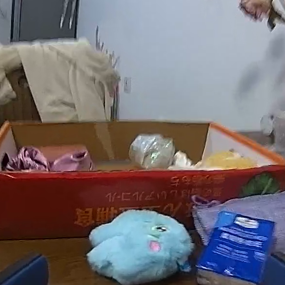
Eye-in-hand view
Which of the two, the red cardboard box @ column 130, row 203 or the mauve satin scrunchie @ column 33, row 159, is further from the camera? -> mauve satin scrunchie
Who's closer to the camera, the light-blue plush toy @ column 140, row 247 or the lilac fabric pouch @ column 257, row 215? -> light-blue plush toy
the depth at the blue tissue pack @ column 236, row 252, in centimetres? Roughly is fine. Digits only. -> 29
